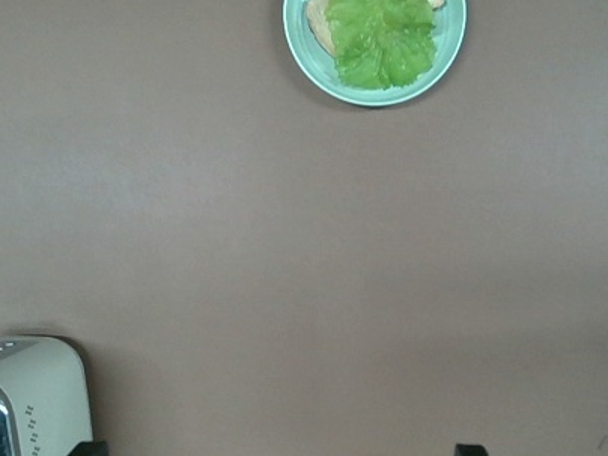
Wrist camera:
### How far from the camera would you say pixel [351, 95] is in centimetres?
65.7

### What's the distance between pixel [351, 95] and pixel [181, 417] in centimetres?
42.0

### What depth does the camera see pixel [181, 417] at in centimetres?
67.8

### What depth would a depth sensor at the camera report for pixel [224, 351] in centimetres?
67.5

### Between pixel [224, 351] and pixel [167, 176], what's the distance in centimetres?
21.2

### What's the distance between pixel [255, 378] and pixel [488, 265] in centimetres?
30.1

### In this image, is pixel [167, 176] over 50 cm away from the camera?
Yes.

